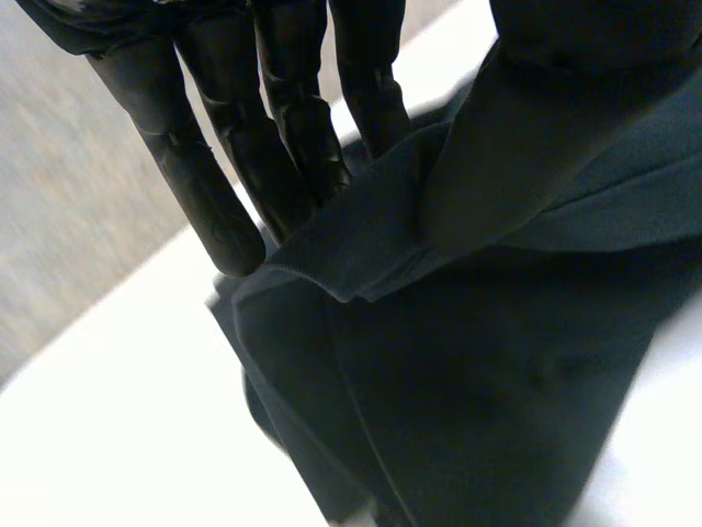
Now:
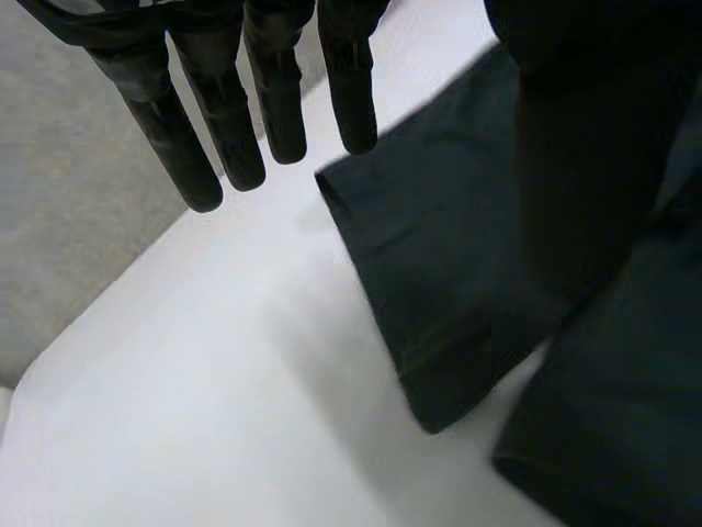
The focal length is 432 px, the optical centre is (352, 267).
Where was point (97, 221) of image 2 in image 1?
[89, 243]
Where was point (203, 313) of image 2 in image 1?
[176, 329]
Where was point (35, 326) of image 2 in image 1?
[20, 341]
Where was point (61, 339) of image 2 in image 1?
[43, 355]
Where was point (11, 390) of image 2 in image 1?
out of view
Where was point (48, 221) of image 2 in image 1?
[44, 241]
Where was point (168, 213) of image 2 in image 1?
[157, 240]
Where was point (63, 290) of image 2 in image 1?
[50, 307]
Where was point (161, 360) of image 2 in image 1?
[132, 373]
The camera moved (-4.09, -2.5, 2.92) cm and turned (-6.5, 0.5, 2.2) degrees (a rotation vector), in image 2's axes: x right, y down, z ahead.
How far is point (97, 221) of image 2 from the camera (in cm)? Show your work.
In image 1: (89, 243)
Lens distortion: small
With the camera's turn undone = (89, 243) rotated by (6.5, -0.5, -2.2) degrees = (79, 203)
Shift in x = 79 - 97 = -18 px
Pixels from centre = 79 - 352 = -273 px
Depth = (focal length · move right - pixels from centre · move ahead) / shift = (432 · (-4.09) - (-273) · 2.92) / (-18) = (-1766.88 - (-797.16)) / (-18) = -969.72 / (-18) = 53.9 cm
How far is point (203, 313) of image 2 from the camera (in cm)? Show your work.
In image 1: (176, 329)
Lens distortion: small
With the camera's turn undone = (176, 329) rotated by (6.5, -0.5, -2.2) degrees = (175, 286)
Shift in x = 175 - 203 = -28 px
Pixels from centre = 175 - 352 = -177 px
Depth = (focal length · move right - pixels from centre · move ahead) / shift = (432 · (-4.09) - (-177) · 2.92) / (-28) = (-1766.88 - (-516.84)) / (-28) = -1250.04 / (-28) = 44.6 cm
